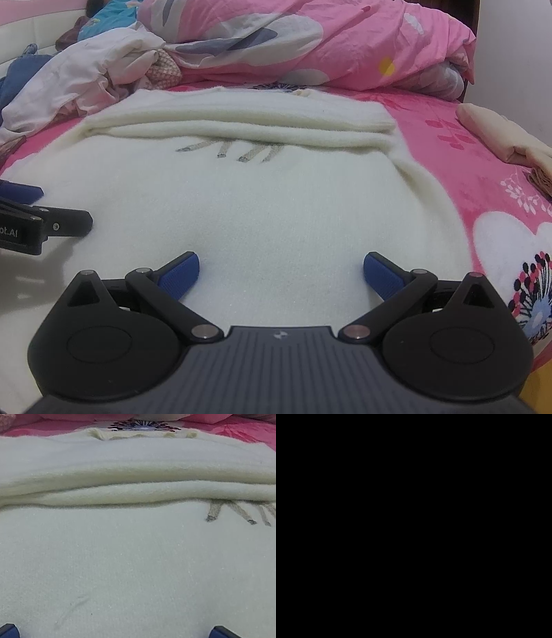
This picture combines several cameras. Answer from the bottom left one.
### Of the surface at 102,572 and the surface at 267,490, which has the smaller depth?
the surface at 102,572

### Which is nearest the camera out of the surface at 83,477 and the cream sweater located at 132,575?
the cream sweater located at 132,575

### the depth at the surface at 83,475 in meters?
0.240 m

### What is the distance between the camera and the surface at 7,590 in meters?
0.154 m

